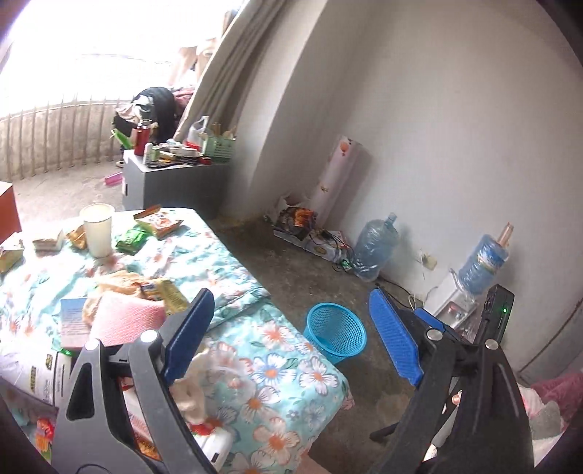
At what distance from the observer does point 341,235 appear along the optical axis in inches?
66.87

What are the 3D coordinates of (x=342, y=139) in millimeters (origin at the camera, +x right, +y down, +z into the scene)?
(331, -619, 1391)

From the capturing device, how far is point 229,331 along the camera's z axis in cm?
33.2

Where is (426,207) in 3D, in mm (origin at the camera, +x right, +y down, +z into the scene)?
(955, -173, 1396)

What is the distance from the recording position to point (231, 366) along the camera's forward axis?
283mm

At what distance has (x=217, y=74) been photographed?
41.94 inches

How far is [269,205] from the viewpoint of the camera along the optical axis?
1717 millimetres

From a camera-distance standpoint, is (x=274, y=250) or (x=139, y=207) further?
(x=274, y=250)

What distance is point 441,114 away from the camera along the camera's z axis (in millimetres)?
1158

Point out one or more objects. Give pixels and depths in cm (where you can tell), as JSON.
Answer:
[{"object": "floral quilt", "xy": [276, 368], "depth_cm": 30.3}, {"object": "water jug", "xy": [375, 248]}, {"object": "box", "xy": [310, 237], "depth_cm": 154.2}, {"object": "dispenser", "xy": [470, 287], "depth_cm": 112.9}, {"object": "pink sponge", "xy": [123, 317], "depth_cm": 16.6}, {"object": "white paper cup", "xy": [97, 229]}]

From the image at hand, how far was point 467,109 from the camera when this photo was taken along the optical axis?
1038 millimetres

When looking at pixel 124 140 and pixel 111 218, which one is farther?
pixel 124 140

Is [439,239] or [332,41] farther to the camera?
[439,239]

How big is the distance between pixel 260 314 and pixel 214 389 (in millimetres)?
171

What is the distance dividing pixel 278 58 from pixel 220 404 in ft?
5.063

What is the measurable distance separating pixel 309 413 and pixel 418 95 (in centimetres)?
179.2

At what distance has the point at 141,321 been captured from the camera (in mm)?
167

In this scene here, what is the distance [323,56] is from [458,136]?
41.96 inches
